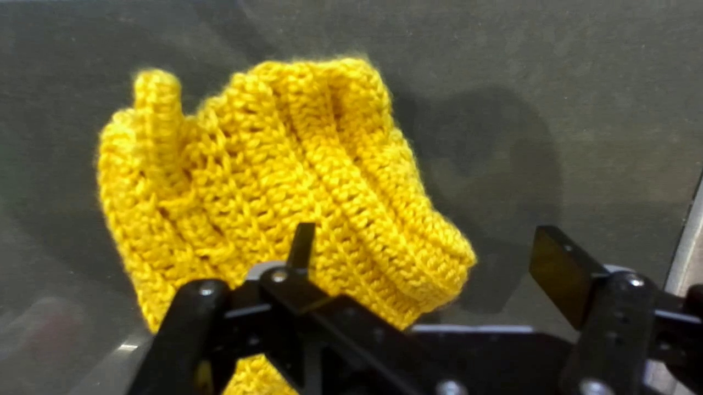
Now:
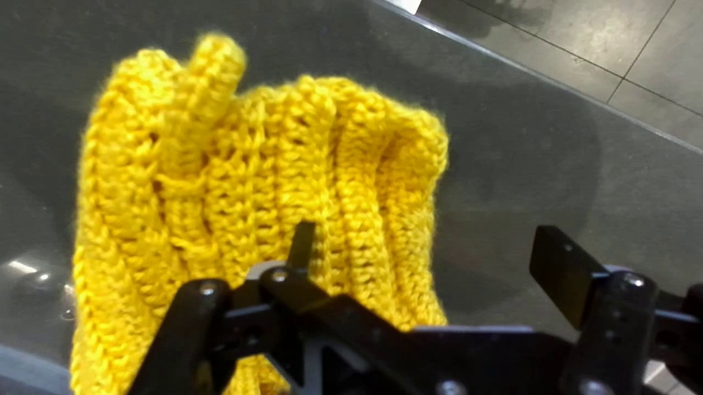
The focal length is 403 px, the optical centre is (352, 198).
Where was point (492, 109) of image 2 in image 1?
[418, 32]
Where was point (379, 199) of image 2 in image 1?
[349, 153]
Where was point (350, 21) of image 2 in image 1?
[264, 17]
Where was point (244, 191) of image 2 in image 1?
[230, 188]
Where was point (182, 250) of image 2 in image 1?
[208, 257]
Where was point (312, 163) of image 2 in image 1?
[275, 143]
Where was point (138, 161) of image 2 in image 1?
[141, 198]
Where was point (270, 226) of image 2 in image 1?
[265, 211]
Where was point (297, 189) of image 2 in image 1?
[272, 170]
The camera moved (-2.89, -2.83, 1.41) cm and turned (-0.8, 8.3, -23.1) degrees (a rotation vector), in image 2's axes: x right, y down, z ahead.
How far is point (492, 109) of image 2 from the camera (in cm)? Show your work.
In image 1: (418, 32)
Lens distortion: small
With the camera's turn undone = (418, 32) rotated by (0.8, -8.3, 23.1) degrees = (420, 57)
Parallax in x = 420 - 492 = -72 px
Pixels from centre = 420 - 352 = 68 px
Depth = (focal length × move right - pixels from centre × move ahead) / parallax = (403 × (-2.89) - 68 × 1.41) / (-72) = (-1164.67 - 95.88) / (-72) = -1260.55 / (-72) = 17.5 cm
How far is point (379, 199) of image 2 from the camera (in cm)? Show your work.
In image 1: (349, 153)
Lens distortion: small
With the camera's turn undone = (349, 153) rotated by (0.8, -8.3, 23.1) degrees = (311, 138)
Parallax in x = 311 - 379 = -68 px
Pixels from centre = 311 - 352 = -41 px
Depth = (focal length × move right - pixels from centre × move ahead) / parallax = (403 × (-2.89) - (-41) × 1.41) / (-68) = (-1164.67 - (-57.81)) / (-68) = -1106.86 / (-68) = 16.3 cm
